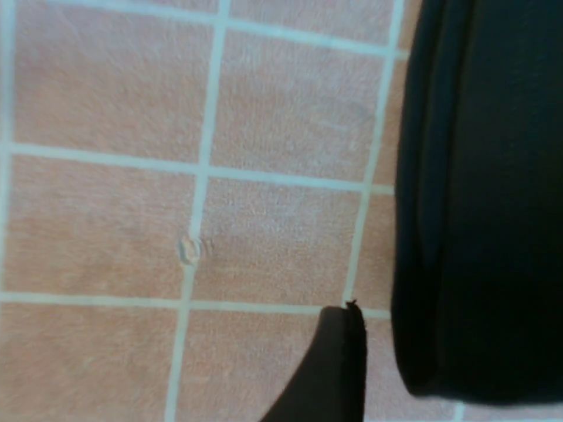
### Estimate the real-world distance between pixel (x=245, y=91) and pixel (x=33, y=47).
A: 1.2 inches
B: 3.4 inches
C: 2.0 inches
C

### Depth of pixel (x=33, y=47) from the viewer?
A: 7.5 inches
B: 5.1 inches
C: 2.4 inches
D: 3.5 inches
B

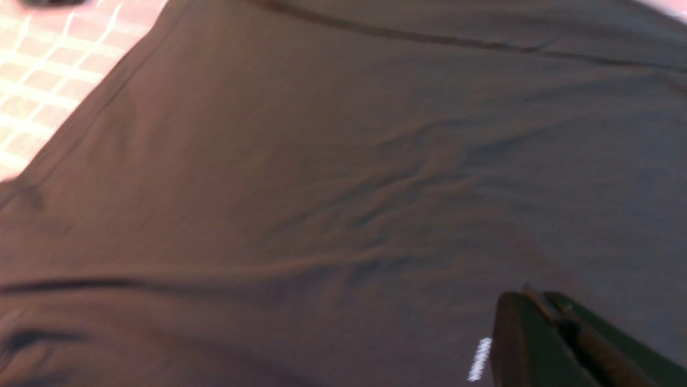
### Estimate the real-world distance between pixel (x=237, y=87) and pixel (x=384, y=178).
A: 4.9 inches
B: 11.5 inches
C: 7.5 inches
C

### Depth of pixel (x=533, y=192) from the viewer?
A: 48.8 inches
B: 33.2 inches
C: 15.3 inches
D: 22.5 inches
C

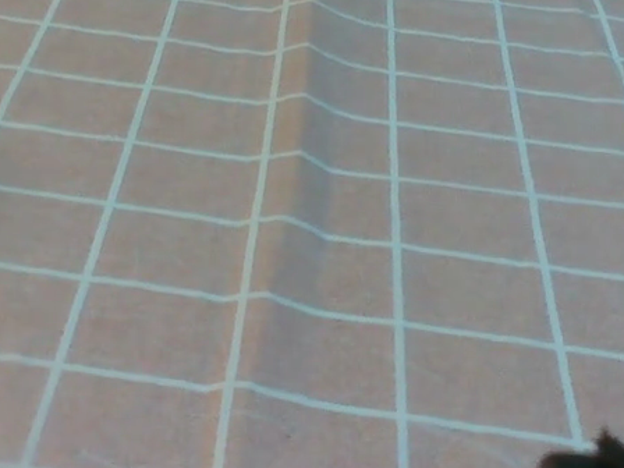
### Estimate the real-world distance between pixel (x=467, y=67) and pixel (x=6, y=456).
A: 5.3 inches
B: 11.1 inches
B

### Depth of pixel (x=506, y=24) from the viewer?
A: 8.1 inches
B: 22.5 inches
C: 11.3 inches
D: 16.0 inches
B

